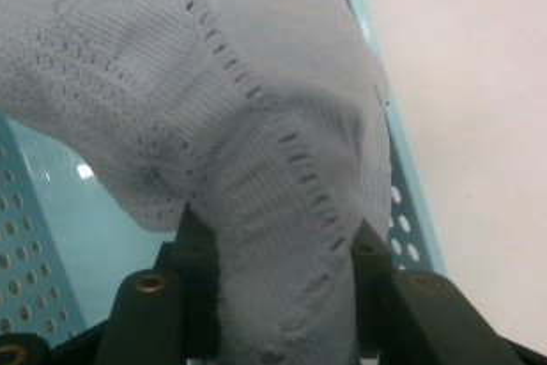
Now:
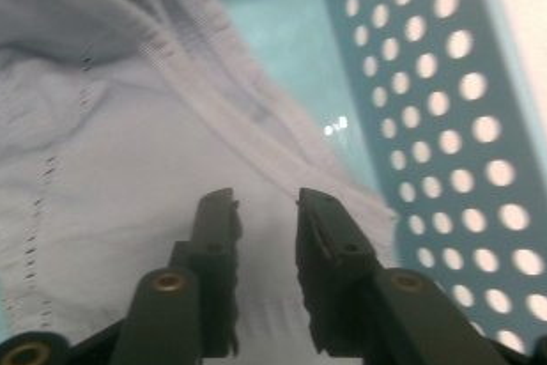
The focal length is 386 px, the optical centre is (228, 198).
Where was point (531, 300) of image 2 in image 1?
[409, 247]
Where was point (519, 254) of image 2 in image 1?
[401, 218]
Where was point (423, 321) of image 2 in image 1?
on the gripper
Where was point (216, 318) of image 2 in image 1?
on the gripper
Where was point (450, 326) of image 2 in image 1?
on the gripper
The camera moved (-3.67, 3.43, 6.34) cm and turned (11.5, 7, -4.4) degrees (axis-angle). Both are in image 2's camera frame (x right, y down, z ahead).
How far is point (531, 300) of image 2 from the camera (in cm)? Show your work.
Match in image 1: (409, 247)
Lens distortion: small
Corrected for the turn = (409, 247) rotated by (-11.5, -7, 4.4) degrees = (354, 337)
Disparity in x = 354 - 531 = -177 px
Pixels from centre = 354 - 228 = 126 px
Depth = (focal length × move right - pixels from centre × move ahead) / disparity = (386 × (-3.67) - 126 × 6.34) / (-177) = (-1416.62 - 798.84) / (-177) = -2215.46 / (-177) = 12.5 cm
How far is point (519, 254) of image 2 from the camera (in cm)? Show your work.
Match in image 1: (401, 218)
Lens distortion: small
Corrected for the turn = (401, 218) rotated by (-11.5, -7, 4.4) degrees = (347, 306)
Disparity in x = 347 - 519 = -172 px
Pixels from centre = 347 - 228 = 119 px
Depth = (focal length × move right - pixels from centre × move ahead) / disparity = (386 × (-3.67) - 119 × 6.34) / (-172) = (-1416.62 - 754.46) / (-172) = -2171.08 / (-172) = 12.6 cm
